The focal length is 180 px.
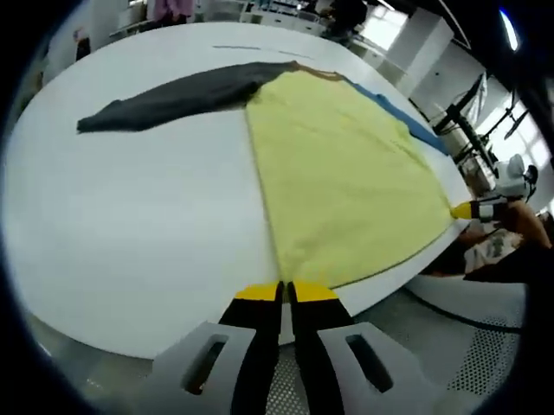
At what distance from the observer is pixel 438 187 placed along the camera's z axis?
0.920 ft

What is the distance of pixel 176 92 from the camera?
0.639ft

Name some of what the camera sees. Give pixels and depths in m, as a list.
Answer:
- yellow garment [346,181]: 0.198 m
- table [130,226]: 0.114 m

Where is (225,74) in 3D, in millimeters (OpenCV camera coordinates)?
(-100, -220, 244)

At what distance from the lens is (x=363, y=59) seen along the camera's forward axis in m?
2.005

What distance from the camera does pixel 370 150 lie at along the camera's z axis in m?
0.244

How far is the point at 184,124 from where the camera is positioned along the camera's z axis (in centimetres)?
17.7

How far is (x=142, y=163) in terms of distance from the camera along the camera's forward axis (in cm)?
14.1

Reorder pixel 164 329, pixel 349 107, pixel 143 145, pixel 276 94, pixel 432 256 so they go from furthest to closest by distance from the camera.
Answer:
pixel 349 107 > pixel 276 94 > pixel 432 256 > pixel 143 145 > pixel 164 329

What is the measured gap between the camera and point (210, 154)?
0.168 meters

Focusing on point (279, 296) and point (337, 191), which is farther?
point (337, 191)

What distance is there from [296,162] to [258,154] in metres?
0.041

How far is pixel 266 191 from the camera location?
0.539 ft

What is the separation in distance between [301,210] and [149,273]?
141 mm

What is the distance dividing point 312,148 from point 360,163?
0.069 m

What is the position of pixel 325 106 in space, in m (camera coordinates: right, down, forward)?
(0.066, -0.158, 0.264)

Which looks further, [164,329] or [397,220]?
[397,220]

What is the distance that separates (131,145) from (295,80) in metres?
0.291
